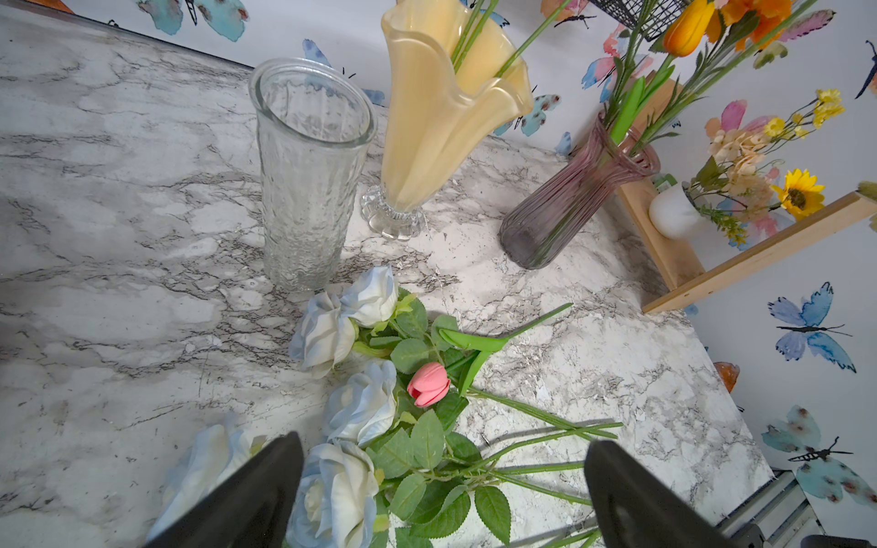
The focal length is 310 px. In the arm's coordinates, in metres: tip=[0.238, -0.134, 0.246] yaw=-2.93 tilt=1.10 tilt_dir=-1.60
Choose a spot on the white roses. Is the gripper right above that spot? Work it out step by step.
White roses: pixel (361, 404)
Going straight down, the gripper lands at: (346, 476)
Error right in the picture ≈ 0.004 m
Error up in the picture ≈ 0.046 m
Picture right, in the arm's axes = (cos(yaw), sin(yaw)) = (cos(-2.93), sin(-2.93)) = (-0.978, -0.210)
Picture up, in the arm's axes = (-sin(yaw), cos(yaw)) = (0.210, -0.978)
Move = error right * picture right + error up * picture up = 0.004 * (-0.978, -0.210) + 0.046 * (0.210, -0.978) = (0.006, -0.046) m
New position = tip + move = (0.238, -0.134) + (0.006, -0.046) = (0.244, -0.180) m
Distance to move = sqrt(0.006^2 + (-0.046)^2) = 0.046 m
Lined up (within 0.02 m)? 0.046 >= 0.02, so no
